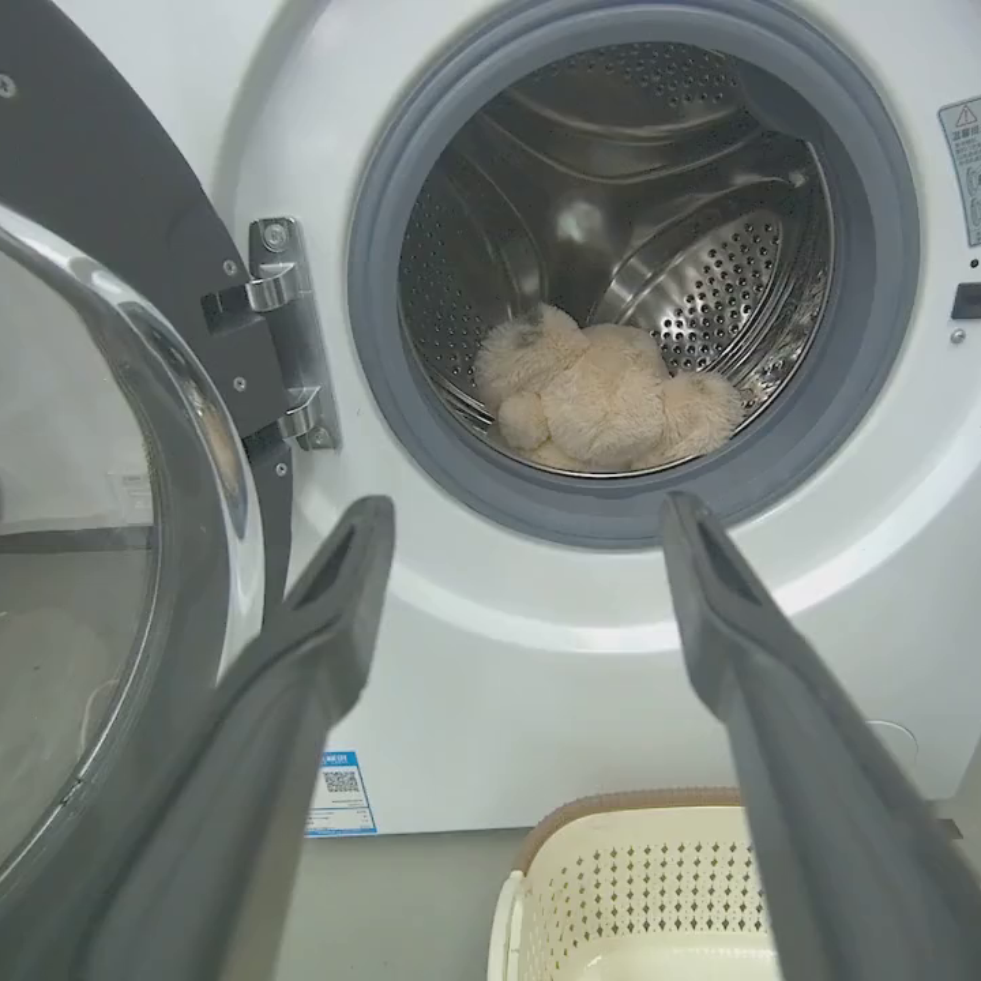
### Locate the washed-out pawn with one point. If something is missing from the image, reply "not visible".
not visible

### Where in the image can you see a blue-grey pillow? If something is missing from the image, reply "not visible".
not visible

